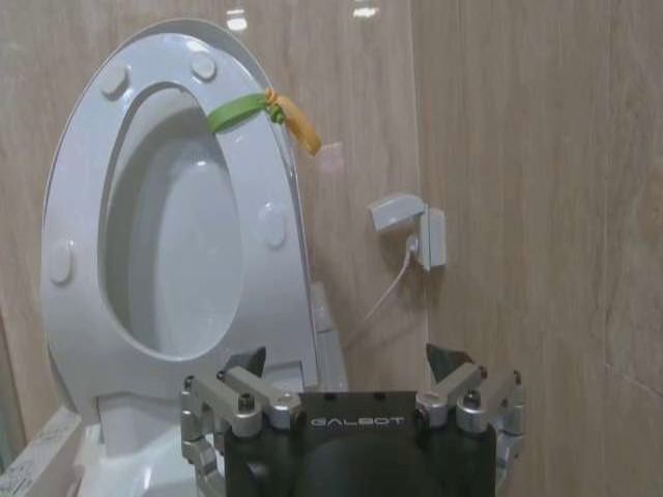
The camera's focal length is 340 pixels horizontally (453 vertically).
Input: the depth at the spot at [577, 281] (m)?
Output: about 0.412 metres
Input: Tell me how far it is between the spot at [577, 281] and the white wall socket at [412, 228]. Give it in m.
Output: about 0.395 metres
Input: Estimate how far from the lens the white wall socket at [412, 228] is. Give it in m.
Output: about 0.782 metres
